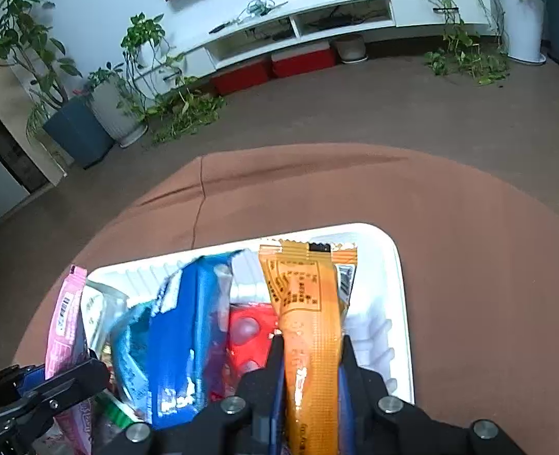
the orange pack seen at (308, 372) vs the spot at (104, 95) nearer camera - The orange pack seen at (308, 372)
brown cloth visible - Y
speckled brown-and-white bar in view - N
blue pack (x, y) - (177, 347)
